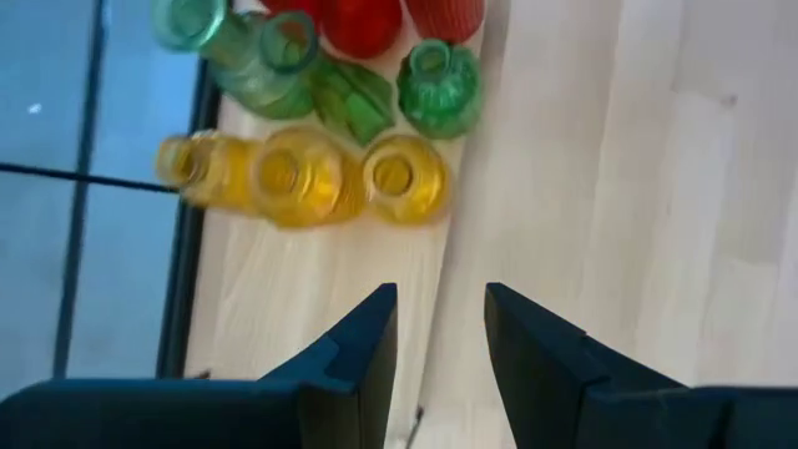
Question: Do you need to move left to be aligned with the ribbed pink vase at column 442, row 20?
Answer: no

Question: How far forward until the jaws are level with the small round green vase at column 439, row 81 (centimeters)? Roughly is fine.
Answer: 19 centimeters

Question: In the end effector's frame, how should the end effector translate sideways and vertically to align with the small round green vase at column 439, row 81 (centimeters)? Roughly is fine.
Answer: right 1 centimeter, up 6 centimeters

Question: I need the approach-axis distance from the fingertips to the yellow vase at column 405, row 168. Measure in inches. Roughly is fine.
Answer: 6 inches

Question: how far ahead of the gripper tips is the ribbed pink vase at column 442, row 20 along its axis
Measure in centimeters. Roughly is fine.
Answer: 23 centimeters

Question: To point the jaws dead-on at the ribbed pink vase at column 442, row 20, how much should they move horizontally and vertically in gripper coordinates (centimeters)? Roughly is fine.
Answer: right 2 centimeters; up 10 centimeters

